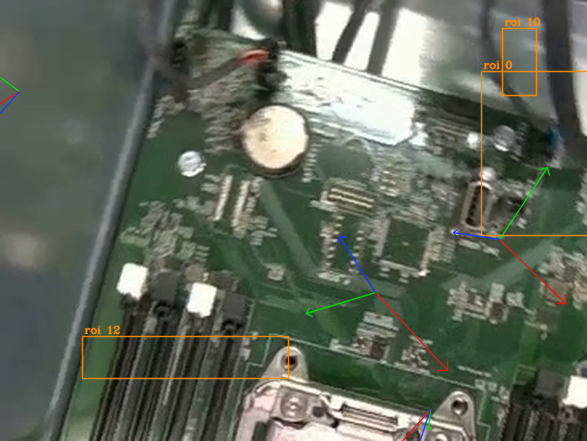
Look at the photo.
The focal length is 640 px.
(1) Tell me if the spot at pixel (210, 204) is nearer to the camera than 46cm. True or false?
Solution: True.
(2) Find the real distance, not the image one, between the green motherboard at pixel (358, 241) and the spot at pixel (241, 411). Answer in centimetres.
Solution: 6.5cm.
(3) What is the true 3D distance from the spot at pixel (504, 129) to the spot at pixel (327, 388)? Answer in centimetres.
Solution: 10.2cm.
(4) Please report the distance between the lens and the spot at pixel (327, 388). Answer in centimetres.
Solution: 19.5cm.
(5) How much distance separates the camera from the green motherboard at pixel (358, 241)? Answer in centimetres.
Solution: 20.5cm.
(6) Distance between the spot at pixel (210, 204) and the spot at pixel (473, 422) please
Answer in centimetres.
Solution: 11.0cm.
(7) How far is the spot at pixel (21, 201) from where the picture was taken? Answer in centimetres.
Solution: 14.5cm.
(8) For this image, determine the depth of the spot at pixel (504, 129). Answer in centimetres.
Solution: 20.7cm.
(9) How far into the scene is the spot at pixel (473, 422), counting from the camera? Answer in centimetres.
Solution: 19.5cm.
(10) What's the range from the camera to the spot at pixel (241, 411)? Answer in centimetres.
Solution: 19.6cm.
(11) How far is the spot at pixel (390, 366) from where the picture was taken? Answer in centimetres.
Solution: 19.9cm.
